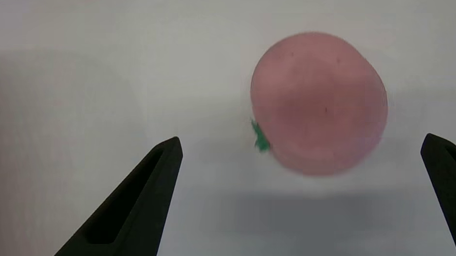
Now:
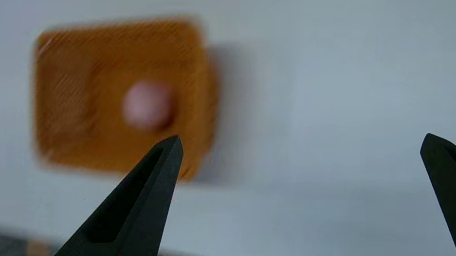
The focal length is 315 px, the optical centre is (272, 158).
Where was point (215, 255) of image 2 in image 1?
out of view
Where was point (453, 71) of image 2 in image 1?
[450, 101]
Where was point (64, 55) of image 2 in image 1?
out of view
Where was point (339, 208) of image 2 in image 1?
out of view
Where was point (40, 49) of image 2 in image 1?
out of view
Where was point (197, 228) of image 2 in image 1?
out of view
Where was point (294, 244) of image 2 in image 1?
out of view
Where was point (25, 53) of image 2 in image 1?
out of view
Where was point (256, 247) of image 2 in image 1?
out of view
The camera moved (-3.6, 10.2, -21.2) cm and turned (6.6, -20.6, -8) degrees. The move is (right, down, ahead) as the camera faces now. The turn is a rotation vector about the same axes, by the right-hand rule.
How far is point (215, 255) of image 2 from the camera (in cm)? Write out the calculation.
In image 1: out of view, so can't triangulate
Depth by eye ≈ 46.5 cm
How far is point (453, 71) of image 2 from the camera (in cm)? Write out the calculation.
In image 1: (450, 101)
Lens distortion: small
With the camera's turn undone = (450, 101) rotated by (-6.6, 20.6, 8) degrees = (651, 168)
Disparity in x = 651 − 453 = 198 px
Pixels from centre = 651 − 272 = 379 px
Depth = (focal length × move right − pixels from centre × move ahead) ÷ disparity = (315 × (-3.6) − 379 × (-21.2)) ÷ 198 = (-1134 − (-8034.8)) ÷ 198 = 6900.8 ÷ 198 = 34.9 cm
